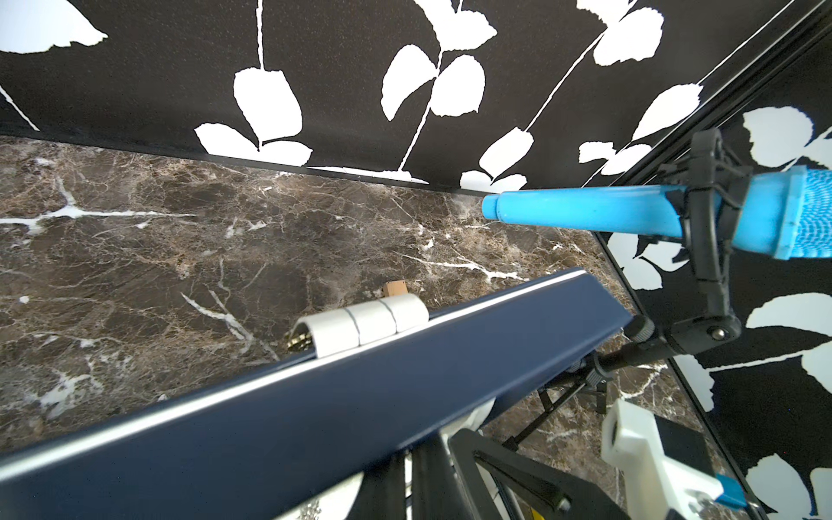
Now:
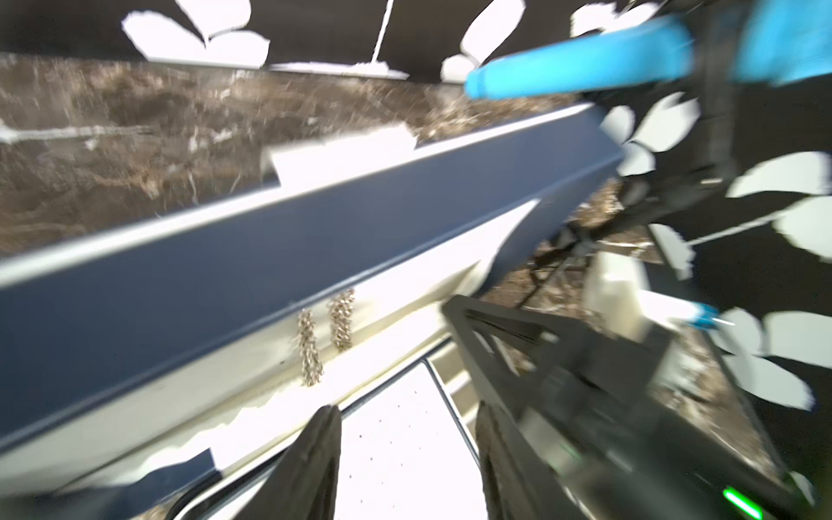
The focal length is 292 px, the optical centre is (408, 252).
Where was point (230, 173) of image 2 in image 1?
[257, 261]
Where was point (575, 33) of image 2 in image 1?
[582, 160]
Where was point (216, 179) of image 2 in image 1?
[244, 265]
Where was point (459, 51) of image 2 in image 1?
[476, 167]
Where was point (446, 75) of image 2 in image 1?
[462, 185]
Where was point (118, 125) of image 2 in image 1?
[170, 211]
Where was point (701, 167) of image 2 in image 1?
[707, 317]
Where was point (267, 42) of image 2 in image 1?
[310, 150]
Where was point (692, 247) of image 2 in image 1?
[713, 375]
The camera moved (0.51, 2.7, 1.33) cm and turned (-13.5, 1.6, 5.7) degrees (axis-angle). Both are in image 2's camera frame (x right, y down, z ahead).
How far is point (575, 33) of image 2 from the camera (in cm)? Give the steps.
Same point in image 1: (582, 160)
Lens distortion: small, but non-square pixels can throw off triangulation
Estimated depth ≈ 46.9 cm
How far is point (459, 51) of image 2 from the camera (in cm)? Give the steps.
Same point in image 1: (476, 167)
Lens distortion: small, but non-square pixels can throw off triangulation
Estimated depth ≈ 43.8 cm
